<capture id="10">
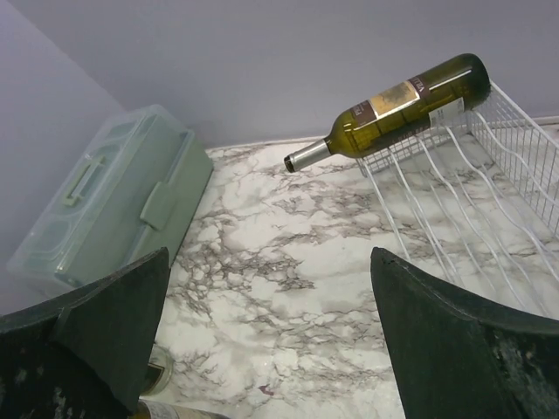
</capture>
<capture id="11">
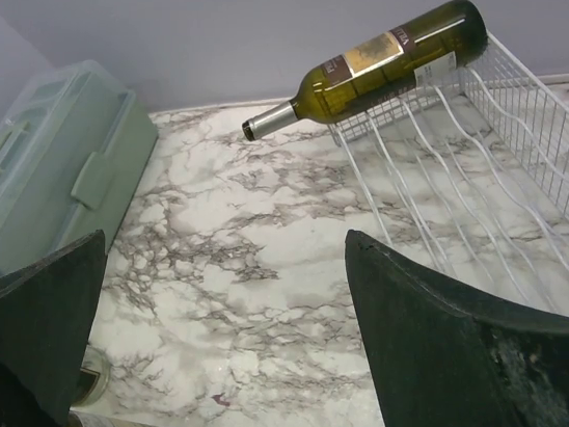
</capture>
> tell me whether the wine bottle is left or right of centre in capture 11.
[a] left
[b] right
b
